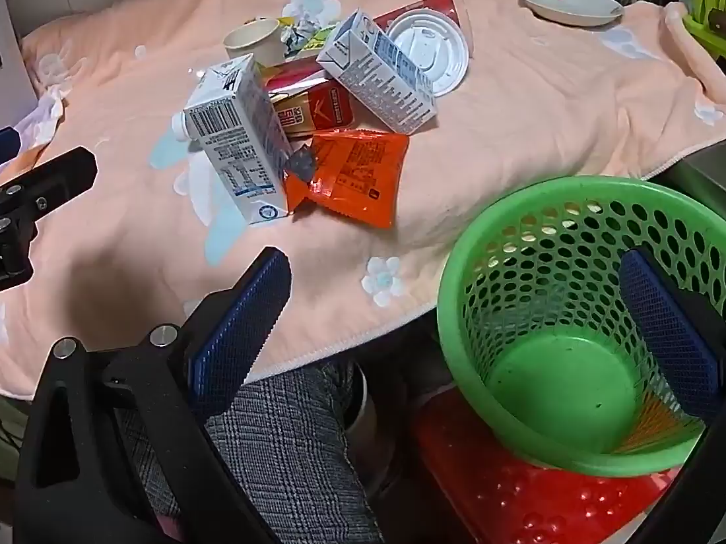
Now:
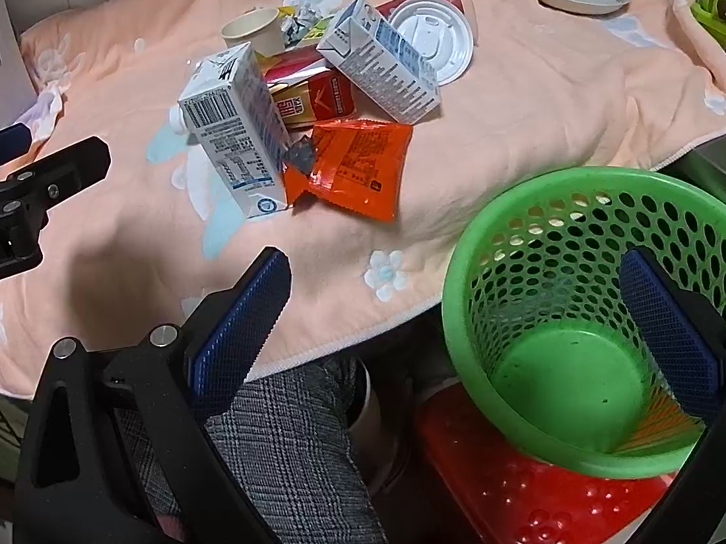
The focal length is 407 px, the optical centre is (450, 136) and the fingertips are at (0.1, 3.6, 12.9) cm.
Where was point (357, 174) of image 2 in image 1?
[356, 183]
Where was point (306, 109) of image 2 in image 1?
[306, 118]
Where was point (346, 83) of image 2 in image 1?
[345, 94]
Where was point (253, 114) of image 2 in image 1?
[256, 123]
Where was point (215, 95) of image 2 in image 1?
[220, 105]
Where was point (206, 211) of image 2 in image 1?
[208, 217]
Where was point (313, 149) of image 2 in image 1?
[313, 158]
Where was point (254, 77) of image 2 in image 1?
[257, 87]
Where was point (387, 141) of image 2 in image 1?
[385, 151]
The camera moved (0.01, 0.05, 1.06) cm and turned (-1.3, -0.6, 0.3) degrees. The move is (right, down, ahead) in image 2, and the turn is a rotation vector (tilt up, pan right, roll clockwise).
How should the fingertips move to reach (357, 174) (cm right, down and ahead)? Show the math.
Same point in image 1: (356, 183)
Lens distortion: small
Corrected for the turn = (356, 183) rotated by (1.3, 0.6, -0.3) degrees = (361, 174)
Shift in x = 361 - 357 = 4 px, too small to triangulate
Estimated depth ≈ 27.1 cm
Right of the camera = (x - centre x) · depth / focal length = (357 - 450) · 27.1 / 407 = -6.2 cm
Down from the camera = (y - centre y) · depth / focal length = (174 - 136) · 27.1 / 407 = 2.5 cm
Offset = (right, down, depth) - fingertips = (-6.2, 2.5, 27.1) - (0.1, 3.6, 12.9) = (-6.3, -1.1, 14.2) cm
Between the fingers? no
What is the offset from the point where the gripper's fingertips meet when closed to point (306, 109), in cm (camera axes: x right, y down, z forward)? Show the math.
Same point in image 1: (306, 118)
Lens distortion: small
Corrected for the turn = (306, 118) rotated by (1.3, 0.6, -0.3) degrees = (310, 110)
Shift in x = 310 - 306 = 4 px, too small to triangulate
Estimated depth ≈ 33.6 cm
Right of the camera ≈ -12.5 cm
Down from the camera ≈ -2.4 cm
Offset = (right, down, depth) - fingertips = (-12.5, -2.4, 33.6) - (0.1, 3.6, 12.9) = (-12.6, -6.0, 20.7) cm
Between the fingers? no
